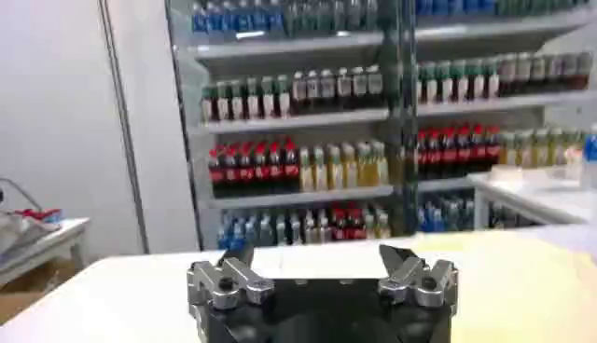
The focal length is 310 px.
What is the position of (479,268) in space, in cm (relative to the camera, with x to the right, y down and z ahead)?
(33.0, 17.1, 56.0)

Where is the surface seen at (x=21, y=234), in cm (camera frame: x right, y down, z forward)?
(-78.1, 16.6, 86.1)

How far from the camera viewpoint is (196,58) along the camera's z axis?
143.0cm

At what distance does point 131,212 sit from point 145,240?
0.696ft

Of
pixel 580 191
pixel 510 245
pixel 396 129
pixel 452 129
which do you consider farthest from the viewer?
pixel 452 129

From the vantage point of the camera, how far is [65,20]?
188.1 centimetres

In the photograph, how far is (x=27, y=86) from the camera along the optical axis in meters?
1.95

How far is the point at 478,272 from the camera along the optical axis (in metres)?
0.55

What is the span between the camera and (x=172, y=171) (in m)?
2.04

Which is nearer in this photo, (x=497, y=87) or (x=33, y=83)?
(x=497, y=87)

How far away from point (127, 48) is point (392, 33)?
5.251 feet

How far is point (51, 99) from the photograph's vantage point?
196.2cm

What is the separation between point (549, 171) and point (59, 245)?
1.81 metres

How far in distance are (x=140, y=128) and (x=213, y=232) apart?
985mm

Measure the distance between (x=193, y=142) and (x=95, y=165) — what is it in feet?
3.62

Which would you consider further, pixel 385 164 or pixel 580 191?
pixel 385 164

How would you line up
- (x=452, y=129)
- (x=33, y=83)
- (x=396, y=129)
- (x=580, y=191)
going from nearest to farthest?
(x=580, y=191) → (x=396, y=129) → (x=452, y=129) → (x=33, y=83)

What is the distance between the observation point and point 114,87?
1.94 metres

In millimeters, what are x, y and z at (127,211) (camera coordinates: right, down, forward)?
(-1175, 242, 2090)

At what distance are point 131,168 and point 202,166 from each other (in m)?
0.89

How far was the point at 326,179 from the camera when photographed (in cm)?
145.7

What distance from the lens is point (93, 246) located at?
2.14 m

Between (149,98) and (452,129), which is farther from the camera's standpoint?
(149,98)
